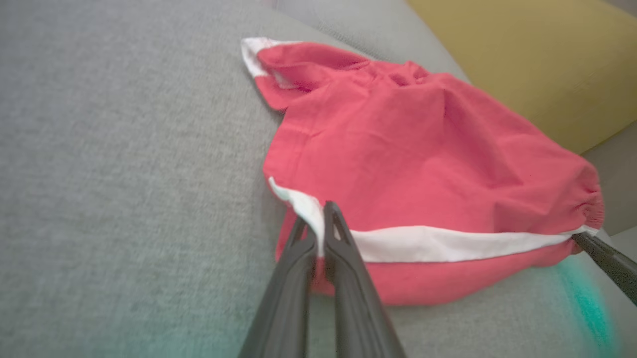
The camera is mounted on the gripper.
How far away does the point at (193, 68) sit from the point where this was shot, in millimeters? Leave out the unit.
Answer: 147
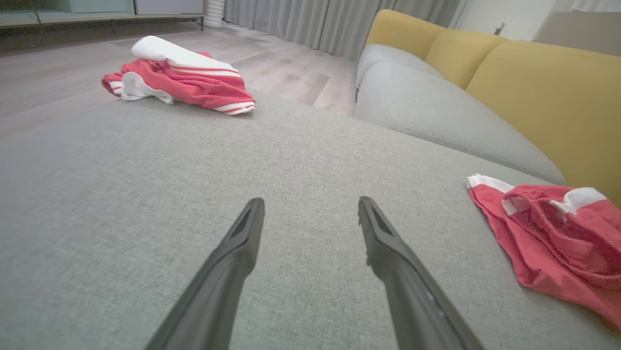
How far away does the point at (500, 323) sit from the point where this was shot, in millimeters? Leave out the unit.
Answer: 172
